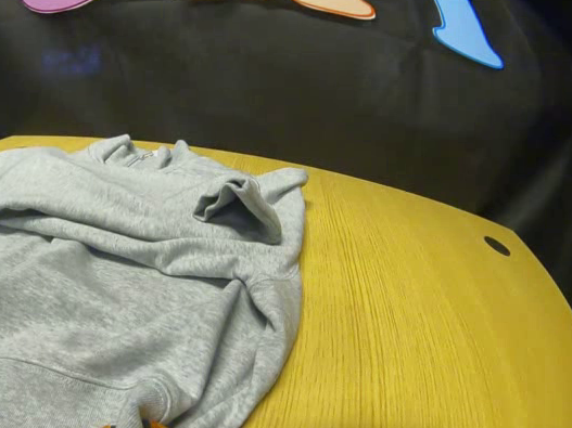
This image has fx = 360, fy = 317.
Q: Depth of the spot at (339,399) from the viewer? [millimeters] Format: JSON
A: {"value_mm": 178}
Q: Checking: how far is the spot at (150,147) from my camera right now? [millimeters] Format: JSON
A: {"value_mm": 611}
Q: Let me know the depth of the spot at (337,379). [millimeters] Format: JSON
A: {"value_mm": 193}
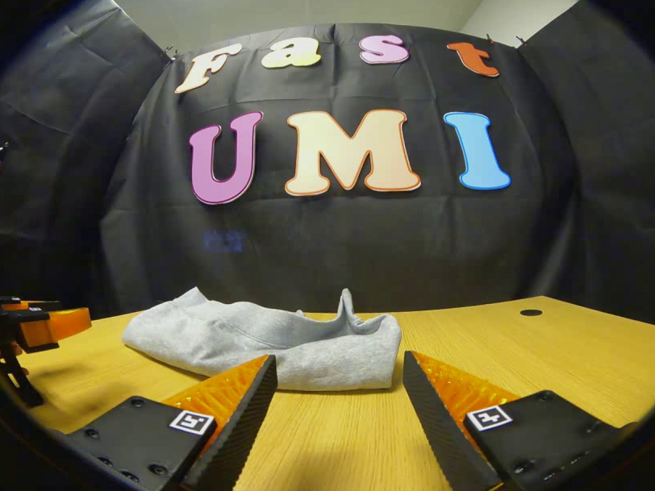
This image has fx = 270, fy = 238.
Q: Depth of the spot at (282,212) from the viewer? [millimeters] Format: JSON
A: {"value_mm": 703}
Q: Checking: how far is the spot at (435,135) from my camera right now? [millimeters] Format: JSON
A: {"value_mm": 641}
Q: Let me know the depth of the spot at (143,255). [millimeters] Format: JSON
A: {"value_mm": 789}
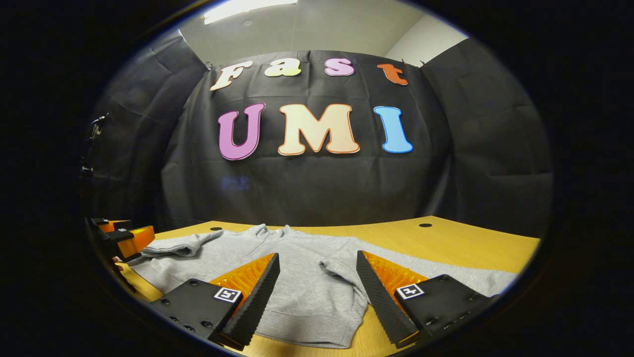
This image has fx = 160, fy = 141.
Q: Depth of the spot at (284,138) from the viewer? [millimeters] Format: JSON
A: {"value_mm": 693}
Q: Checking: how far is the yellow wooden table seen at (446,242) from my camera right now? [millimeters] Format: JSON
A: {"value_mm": 309}
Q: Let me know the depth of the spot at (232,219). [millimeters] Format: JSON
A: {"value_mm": 718}
